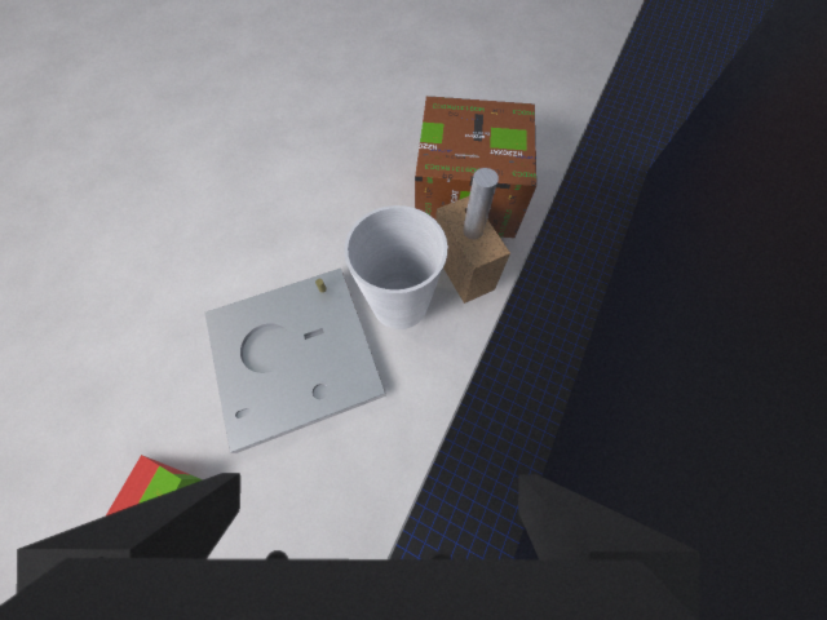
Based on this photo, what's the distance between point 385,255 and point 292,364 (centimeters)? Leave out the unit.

13.9

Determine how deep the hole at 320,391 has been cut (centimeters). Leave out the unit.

0.5

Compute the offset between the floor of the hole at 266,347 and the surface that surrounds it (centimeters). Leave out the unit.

0.6

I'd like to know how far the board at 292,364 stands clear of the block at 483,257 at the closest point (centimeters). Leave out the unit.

10.4

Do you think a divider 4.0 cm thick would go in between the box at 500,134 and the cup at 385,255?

Yes

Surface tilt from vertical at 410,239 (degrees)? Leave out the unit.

7

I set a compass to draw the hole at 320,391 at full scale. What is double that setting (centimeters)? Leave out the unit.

1.5

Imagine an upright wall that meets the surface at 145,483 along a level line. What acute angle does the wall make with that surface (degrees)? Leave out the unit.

62

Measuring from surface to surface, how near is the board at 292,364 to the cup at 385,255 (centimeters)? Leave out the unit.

1.6

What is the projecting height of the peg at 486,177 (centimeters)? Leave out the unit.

6.9

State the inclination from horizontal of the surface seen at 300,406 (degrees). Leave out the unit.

0

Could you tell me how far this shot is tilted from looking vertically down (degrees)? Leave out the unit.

24

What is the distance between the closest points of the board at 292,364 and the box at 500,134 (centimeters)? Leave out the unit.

9.8

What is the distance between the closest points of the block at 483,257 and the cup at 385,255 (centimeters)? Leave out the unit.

2.4

